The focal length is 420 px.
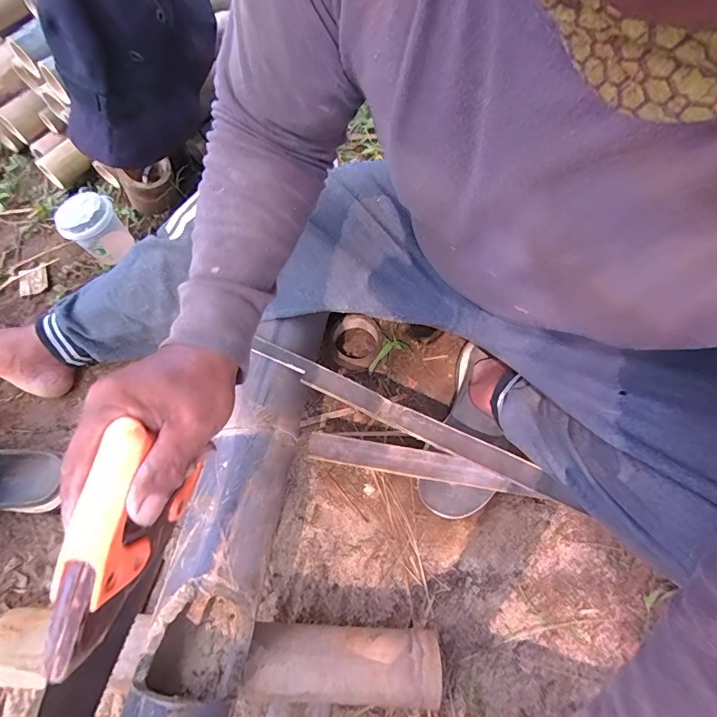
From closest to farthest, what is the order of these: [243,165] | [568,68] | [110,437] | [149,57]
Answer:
[568,68], [110,437], [243,165], [149,57]

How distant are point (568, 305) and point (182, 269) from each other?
461mm

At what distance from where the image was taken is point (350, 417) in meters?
0.64

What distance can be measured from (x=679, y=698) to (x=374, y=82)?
35.7cm

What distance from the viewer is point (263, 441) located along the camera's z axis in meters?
0.47

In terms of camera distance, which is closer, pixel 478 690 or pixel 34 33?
pixel 478 690

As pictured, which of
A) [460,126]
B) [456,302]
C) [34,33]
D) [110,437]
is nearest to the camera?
[460,126]

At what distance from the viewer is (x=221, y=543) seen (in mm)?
419

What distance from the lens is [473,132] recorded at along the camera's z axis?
8.44 inches

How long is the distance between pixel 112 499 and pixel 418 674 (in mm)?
377

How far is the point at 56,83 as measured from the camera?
0.66 m

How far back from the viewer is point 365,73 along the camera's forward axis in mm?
236

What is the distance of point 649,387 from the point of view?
1.043 ft

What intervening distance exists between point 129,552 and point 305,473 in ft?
1.20

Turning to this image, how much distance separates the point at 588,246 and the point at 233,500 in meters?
0.39

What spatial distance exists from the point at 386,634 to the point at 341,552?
4.92 inches

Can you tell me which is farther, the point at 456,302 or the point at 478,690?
the point at 478,690

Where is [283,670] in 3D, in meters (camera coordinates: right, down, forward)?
(-0.078, 0.324, 0.437)

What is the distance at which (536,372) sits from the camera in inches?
16.07

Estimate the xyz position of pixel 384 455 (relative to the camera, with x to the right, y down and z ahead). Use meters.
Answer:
(0.034, 0.128, 0.555)

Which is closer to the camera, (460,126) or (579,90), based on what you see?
(579,90)

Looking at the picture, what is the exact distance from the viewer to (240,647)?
16.68 inches

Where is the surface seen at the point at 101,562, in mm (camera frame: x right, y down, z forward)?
(-142, 113, 233)
